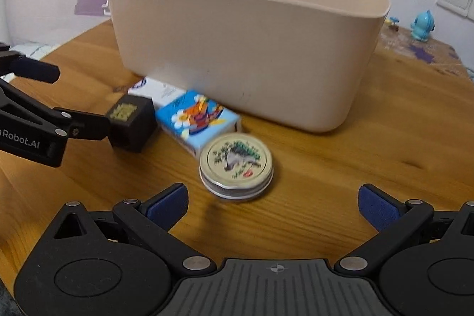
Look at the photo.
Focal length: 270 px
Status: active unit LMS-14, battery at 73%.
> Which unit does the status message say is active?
LMS-14
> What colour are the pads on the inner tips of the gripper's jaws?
Dark blue
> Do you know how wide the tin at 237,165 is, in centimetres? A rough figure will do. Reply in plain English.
5 cm, roughly.
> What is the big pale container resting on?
The big pale container is resting on a wooden table.
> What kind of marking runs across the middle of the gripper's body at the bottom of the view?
Fine parallel ridges
